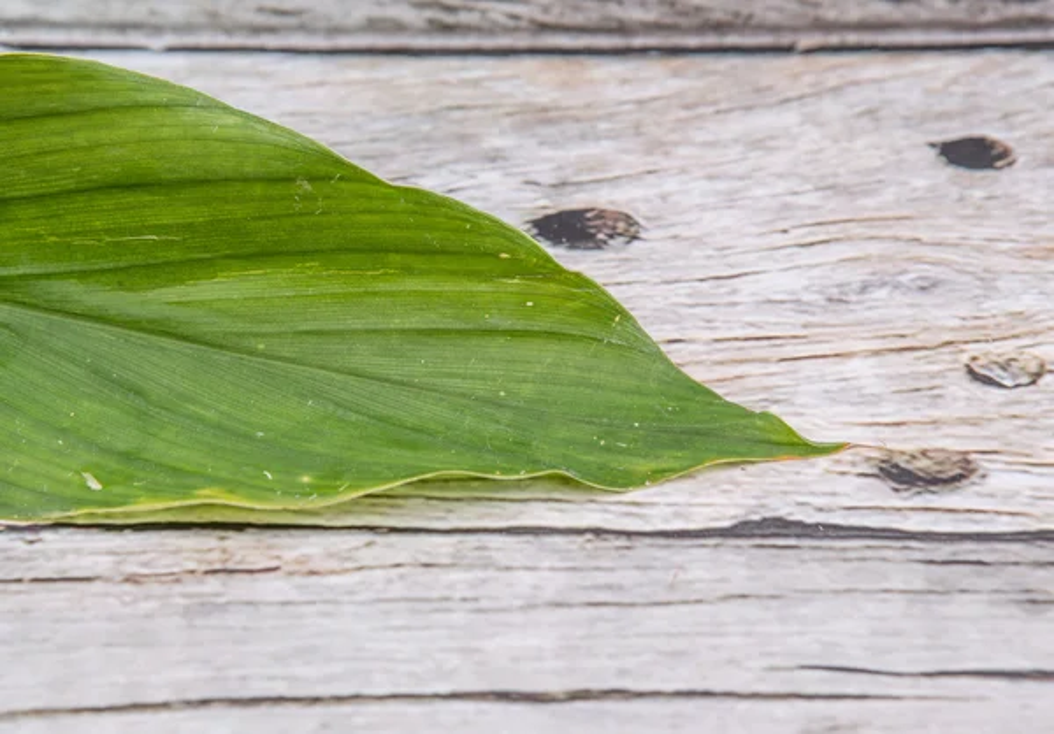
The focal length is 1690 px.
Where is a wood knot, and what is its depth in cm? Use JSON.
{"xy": [585, 229], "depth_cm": 30.0}
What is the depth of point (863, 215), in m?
0.30
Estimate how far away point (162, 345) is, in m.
0.24
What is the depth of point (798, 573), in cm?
24.3
